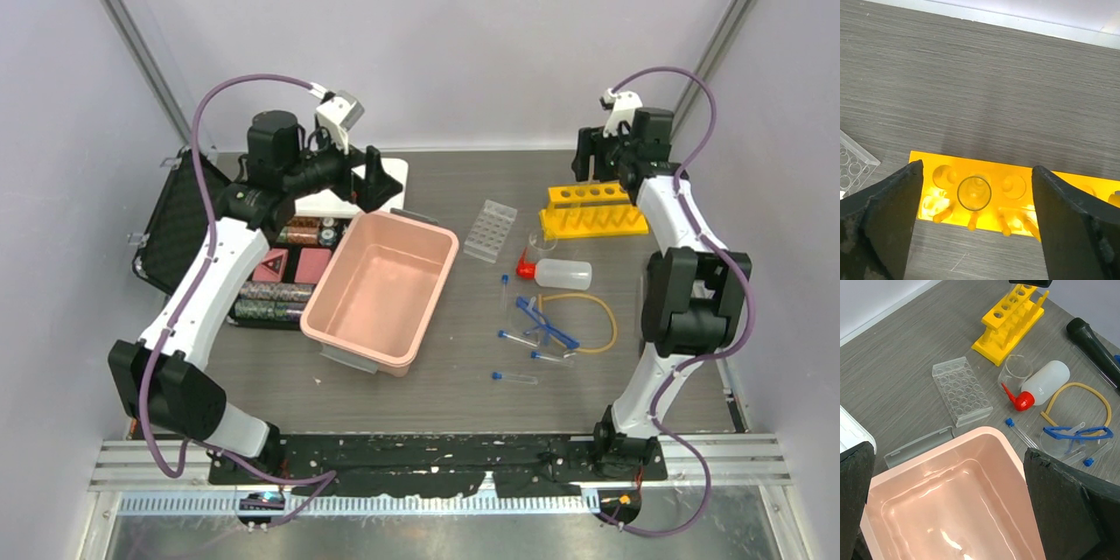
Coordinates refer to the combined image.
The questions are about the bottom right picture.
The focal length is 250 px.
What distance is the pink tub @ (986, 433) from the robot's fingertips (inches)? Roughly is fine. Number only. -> 8
